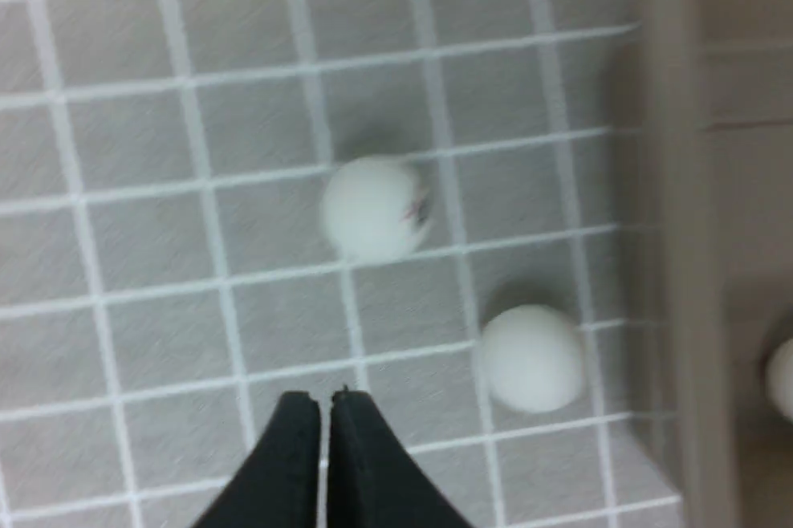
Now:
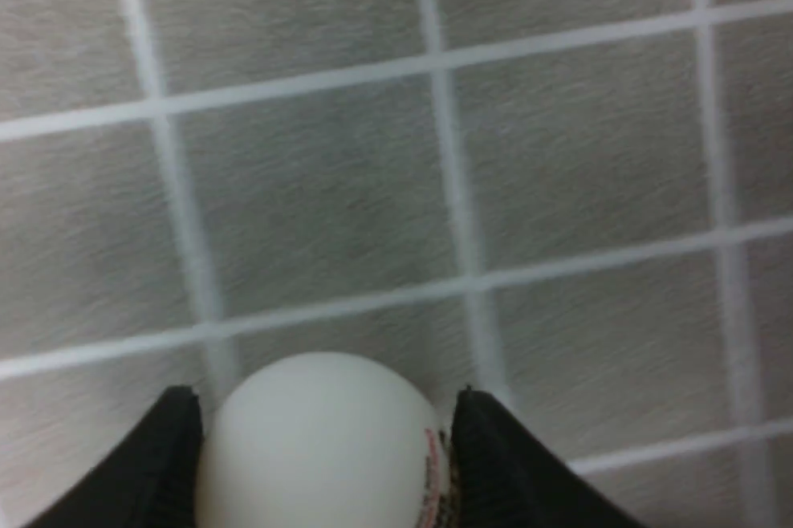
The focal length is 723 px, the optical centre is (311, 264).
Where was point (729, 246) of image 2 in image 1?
[540, 139]
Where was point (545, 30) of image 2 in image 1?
[460, 43]
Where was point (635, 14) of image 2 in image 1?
[497, 38]
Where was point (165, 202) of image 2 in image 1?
[300, 107]
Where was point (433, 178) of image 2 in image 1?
[413, 103]
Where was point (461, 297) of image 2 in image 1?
[424, 156]
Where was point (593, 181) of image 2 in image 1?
[481, 108]
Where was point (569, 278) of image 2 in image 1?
[471, 150]
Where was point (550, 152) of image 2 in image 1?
[462, 94]
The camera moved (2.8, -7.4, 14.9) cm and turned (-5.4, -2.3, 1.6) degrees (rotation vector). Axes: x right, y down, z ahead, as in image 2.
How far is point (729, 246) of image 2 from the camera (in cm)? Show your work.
Match in image 1: (540, 139)
Lens distortion: small
Without the rotation = (540, 139) rotated by (5.4, 2.3, -1.6) degrees = (573, 58)
Disparity in y = 58 - 246 = -188 px
Pixels from centre = 58 - 264 = -206 px
Depth = (focal length * move down - pixels from centre * move ahead) / disparity = (723 * (-7.4) - (-206) * 14.9) / (-188) = (-5350.2 - (-3069.4)) / (-188) = -2280.8 / (-188) = 12.1 cm
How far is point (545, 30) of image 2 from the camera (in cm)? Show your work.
Match in image 1: (460, 43)
Lens distortion: small
Without the rotation = (460, 43) rotated by (5.4, 2.3, -1.6) degrees = (489, -41)
Disparity in y = -41 - 30 = -71 px
Pixels from centre = -41 - 264 = -305 px
Depth = (focal length * move down - pixels from centre * move ahead) / disparity = (723 * (-7.4) - (-305) * 14.9) / (-71) = (-5350.2 - (-4544.5)) / (-71) = -805.7 / (-71) = 11.3 cm
